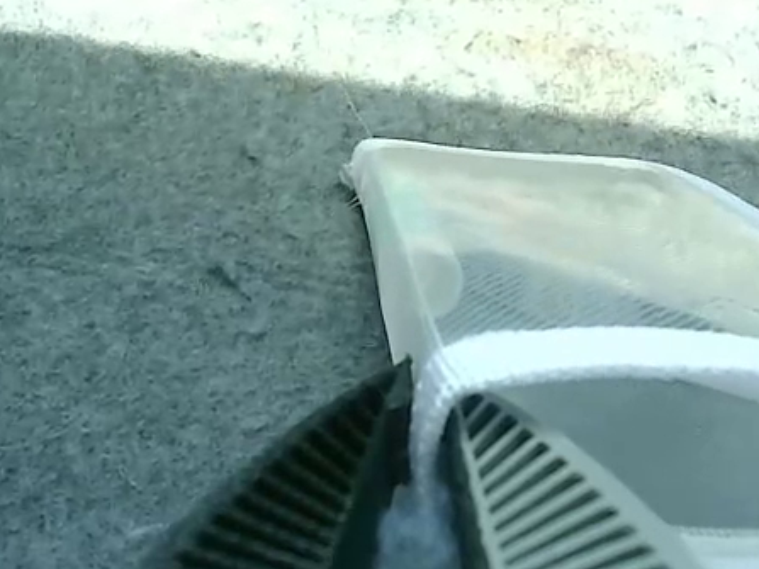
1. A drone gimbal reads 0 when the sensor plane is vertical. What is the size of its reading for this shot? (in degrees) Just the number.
75
